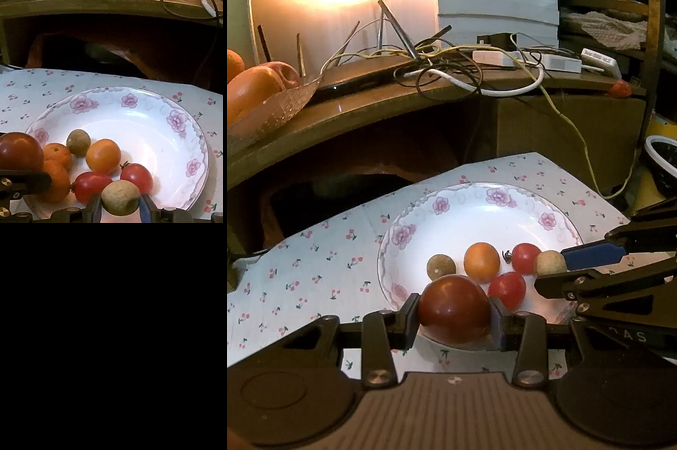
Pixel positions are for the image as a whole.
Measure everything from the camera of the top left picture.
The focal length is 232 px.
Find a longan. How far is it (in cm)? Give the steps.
Location: (120, 198)
Endpoints: (120, 180), (120, 216)
Apparent size = 216 - 180 = 36 px
Physical size ≈ 2.3 cm
Distance from the camera = focal length · physical size / apparent size = 232 · 2.3 / 36 = 14.8 cm
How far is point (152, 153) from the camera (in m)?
0.236
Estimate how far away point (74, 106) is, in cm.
26.3
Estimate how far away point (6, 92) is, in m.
0.334
